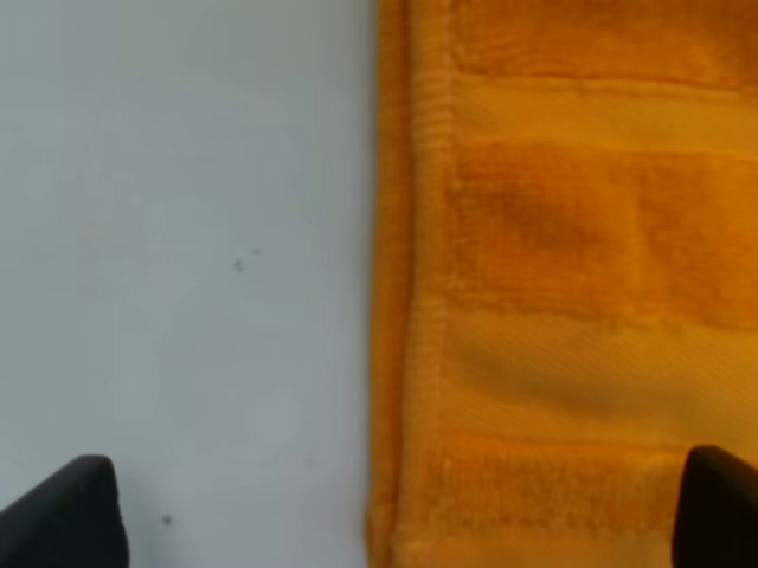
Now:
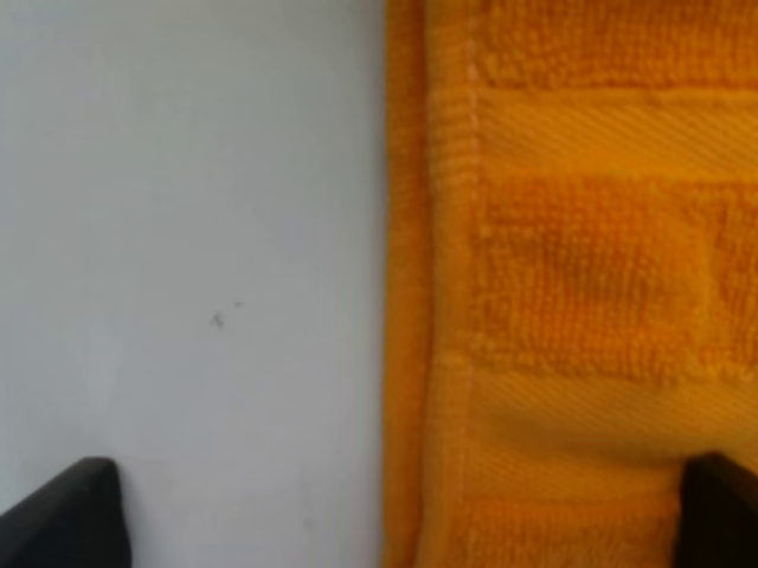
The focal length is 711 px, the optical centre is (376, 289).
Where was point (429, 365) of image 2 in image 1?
[409, 310]
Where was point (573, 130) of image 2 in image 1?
[524, 107]
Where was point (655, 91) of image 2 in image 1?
[583, 81]
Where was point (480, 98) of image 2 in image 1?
[452, 79]
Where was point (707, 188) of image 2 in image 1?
[626, 156]
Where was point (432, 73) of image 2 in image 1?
[416, 60]
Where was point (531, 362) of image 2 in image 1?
[494, 301]
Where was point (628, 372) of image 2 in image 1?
[572, 311]
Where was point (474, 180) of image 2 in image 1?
[448, 144]
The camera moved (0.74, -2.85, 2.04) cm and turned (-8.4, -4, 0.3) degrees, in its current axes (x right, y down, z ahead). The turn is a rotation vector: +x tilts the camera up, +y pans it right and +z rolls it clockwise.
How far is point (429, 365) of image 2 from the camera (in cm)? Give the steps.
Match in image 1: (409, 310)
Lens distortion: small
Without the rotation = (409, 310) rotated by (8.4, 4, -0.3) degrees = (459, 205)
Shift in y = 205 - 365 = -160 px
Pixels from centre = 205 - 289 = -84 px
Depth = (focal length * move down - pixels from centre * move ahead) / shift = (711 * (-2.85) - (-84) * 2.04) / (-160) = (-2026.35 - (-171.36)) / (-160) = -1854.99 / (-160) = 11.6 cm
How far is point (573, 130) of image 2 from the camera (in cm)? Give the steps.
Match in image 1: (524, 107)
Lens distortion: small
Without the rotation = (524, 107) rotated by (8.4, 4, -0.3) degrees = (584, -15)
Shift in y = -15 - 130 = -145 px
Pixels from centre = -15 - 289 = -304 px
Depth = (focal length * move down - pixels from centre * move ahead) / shift = (711 * (-2.85) - (-304) * 2.04) / (-145) = (-2026.35 - (-620.16)) / (-145) = -1406.19 / (-145) = 9.7 cm
